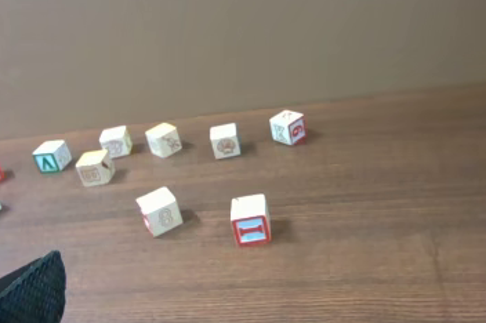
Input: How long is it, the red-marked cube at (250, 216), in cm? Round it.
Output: 4 cm
